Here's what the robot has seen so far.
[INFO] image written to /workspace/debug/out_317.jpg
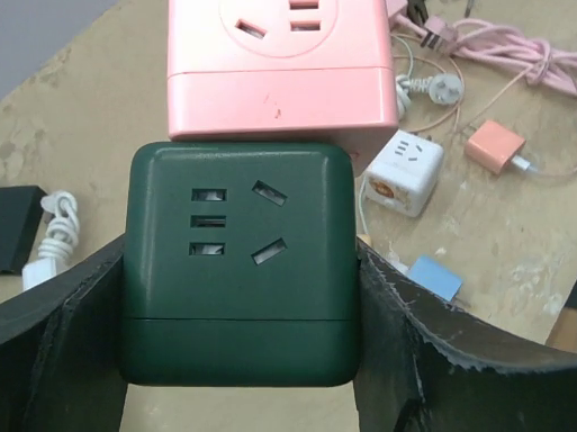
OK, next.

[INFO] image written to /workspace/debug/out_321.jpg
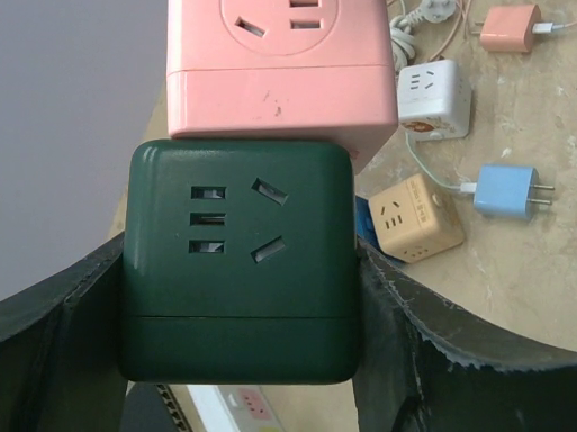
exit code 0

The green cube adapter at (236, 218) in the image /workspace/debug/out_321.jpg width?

Around 54 millimetres across.

